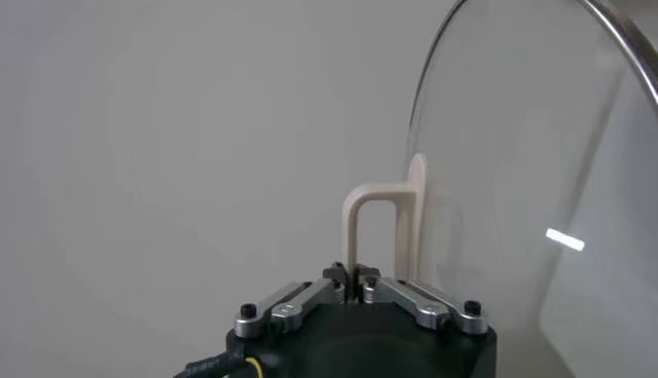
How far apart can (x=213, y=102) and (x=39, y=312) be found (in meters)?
0.591

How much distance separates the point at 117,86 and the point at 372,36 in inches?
16.99

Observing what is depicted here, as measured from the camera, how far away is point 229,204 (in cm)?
59.1

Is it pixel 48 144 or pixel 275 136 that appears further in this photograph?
pixel 48 144

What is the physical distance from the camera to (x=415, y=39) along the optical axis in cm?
50.3

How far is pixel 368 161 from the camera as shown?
0.545m

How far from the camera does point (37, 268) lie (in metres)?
0.674

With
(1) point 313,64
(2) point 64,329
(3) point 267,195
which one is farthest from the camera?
(2) point 64,329

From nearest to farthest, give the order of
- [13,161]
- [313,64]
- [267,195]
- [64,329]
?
[313,64] → [267,195] → [13,161] → [64,329]

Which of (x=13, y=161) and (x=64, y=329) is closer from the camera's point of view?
(x=13, y=161)

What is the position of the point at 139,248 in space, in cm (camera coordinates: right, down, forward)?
(-36.6, 10.6, 63.6)

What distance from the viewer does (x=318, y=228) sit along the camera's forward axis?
584 millimetres

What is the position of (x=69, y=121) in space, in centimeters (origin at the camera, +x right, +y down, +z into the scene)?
(-46.7, -12.5, 59.4)

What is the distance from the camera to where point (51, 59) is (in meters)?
0.576

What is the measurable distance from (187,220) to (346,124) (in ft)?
1.092

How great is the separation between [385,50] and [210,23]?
0.283 m

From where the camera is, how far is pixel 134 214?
617 mm

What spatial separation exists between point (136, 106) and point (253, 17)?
9.77 inches

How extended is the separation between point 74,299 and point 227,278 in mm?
337

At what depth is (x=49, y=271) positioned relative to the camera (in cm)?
67.4

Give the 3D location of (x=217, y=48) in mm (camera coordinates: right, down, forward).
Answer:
(-185, -231, 542)

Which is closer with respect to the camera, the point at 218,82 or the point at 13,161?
the point at 218,82

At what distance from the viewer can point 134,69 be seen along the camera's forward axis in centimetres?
55.9
